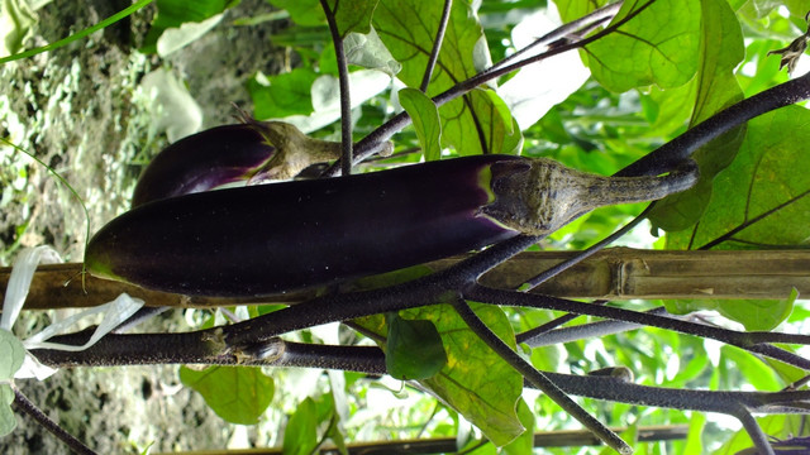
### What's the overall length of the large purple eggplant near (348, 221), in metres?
Approx. 0.281 metres

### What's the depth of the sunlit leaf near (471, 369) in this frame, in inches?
Approx. 20.8 inches

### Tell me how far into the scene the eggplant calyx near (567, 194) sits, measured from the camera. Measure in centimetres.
Approx. 46.2 centimetres

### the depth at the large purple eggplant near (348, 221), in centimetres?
Approx. 46.7 centimetres

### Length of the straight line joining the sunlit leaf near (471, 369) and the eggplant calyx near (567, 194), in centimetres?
Approx. 11.7 centimetres

